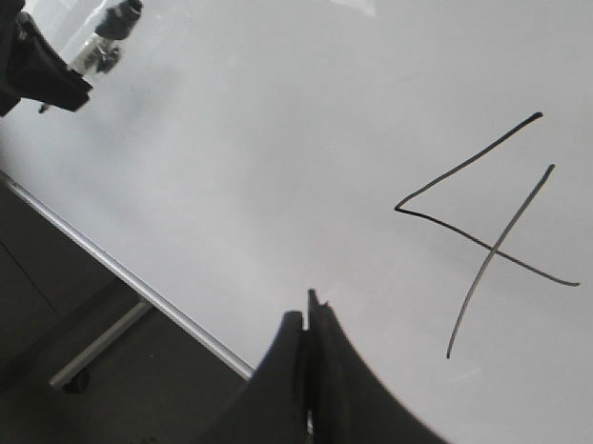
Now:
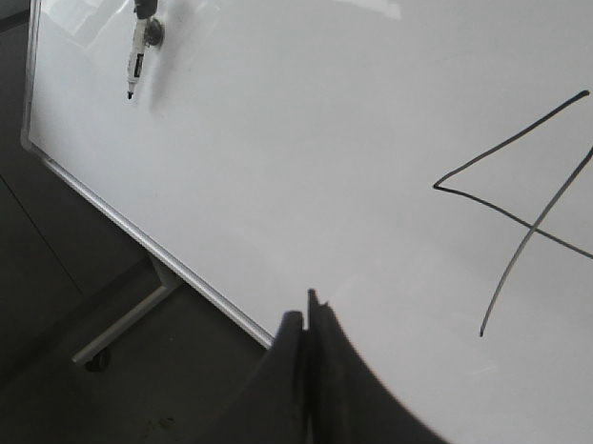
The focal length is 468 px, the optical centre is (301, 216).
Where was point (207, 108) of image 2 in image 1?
[169, 130]
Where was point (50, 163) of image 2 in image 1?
[13, 186]
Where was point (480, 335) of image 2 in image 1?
[447, 357]
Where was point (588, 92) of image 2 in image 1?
[541, 114]
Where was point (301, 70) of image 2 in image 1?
[261, 92]
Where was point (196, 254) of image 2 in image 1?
[165, 279]
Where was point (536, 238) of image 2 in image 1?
[497, 260]
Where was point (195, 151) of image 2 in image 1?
[159, 175]
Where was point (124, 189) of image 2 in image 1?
[89, 213]
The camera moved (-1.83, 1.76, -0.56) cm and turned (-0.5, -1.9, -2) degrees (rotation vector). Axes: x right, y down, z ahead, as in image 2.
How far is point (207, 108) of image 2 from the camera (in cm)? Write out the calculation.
Match in image 1: (169, 130)
Lens distortion: small
Corrected for the turn = (169, 130) rotated by (0.5, 1.9, 2) degrees = (189, 122)
Parallax in x = 189 − 207 = -18 px
Pixels from centre = 189 − 301 = -112 px
Depth = (focal length × move right − pixels from centre × move ahead) ÷ parallax = (468 × (-1.83) − (-112) × (-0.56)) ÷ (-18) = (-856.44 − 62.72) ÷ (-18) = -919.16 ÷ (-18) = 51.1 cm
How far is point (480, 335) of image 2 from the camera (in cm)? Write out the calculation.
Match in image 1: (447, 357)
Lens distortion: small
Corrected for the turn = (447, 357) rotated by (0.5, 1.9, 2) degrees = (459, 359)
Parallax in y = 359 − 335 = 24 px
Pixels from centre = 359 − 216 = 143 px
Depth = (focal length × move down − pixels from centre × move ahead) ÷ parallax = (468 × 1.76 − 143 × (-0.56)) ÷ 24 = (823.68 − (-80.08)) ÷ 24 = 903.76 ÷ 24 = 37.7 cm
